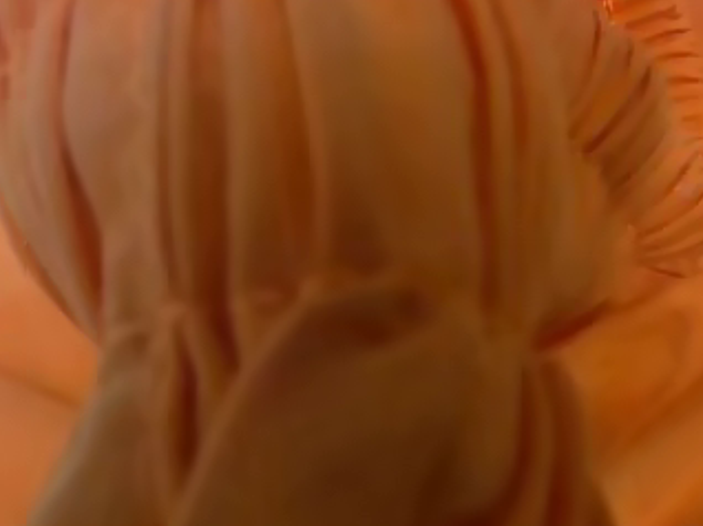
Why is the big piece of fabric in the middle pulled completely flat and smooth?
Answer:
It isn't flat; it's gathered into folds.
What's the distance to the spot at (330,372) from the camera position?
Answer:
7 cm
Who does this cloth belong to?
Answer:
The photo can't tell me that.
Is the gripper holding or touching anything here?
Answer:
No gripper fingers can be seen, so I can't tell whether it is touching anything.
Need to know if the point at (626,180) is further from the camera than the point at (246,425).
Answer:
yes
